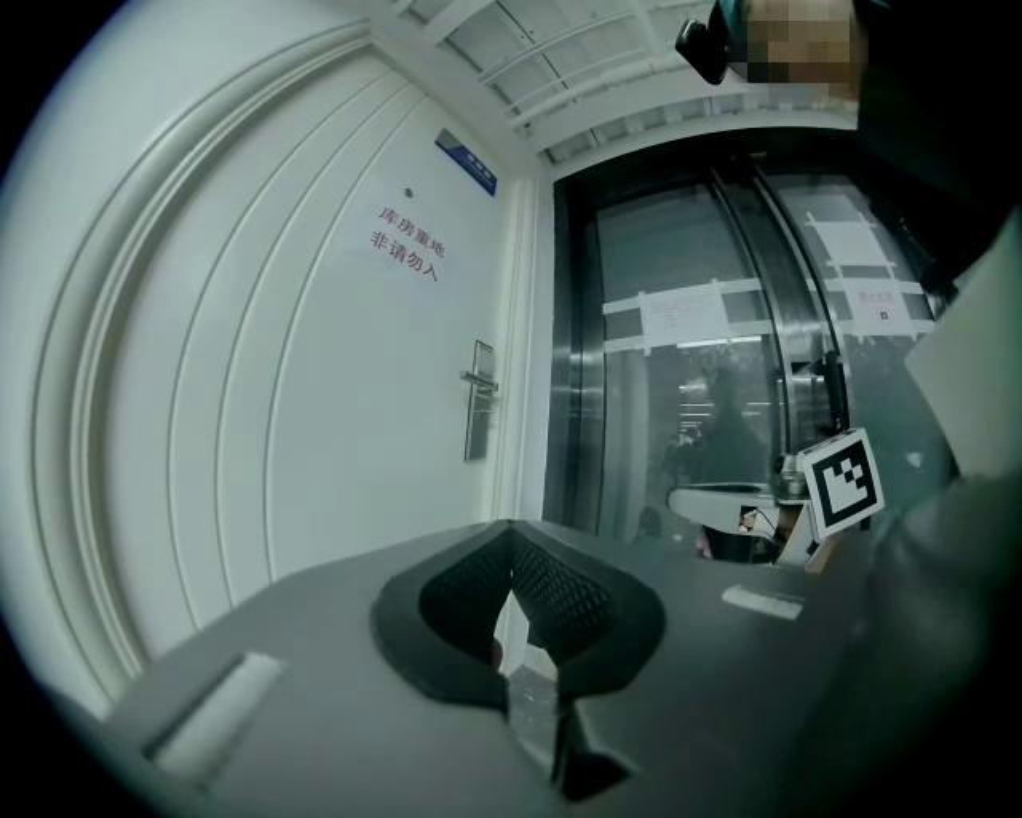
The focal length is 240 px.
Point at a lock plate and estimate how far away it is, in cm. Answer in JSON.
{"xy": [478, 400], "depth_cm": 64.8}
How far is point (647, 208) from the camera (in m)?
0.940
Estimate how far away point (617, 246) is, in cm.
101.4
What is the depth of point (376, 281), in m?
0.427
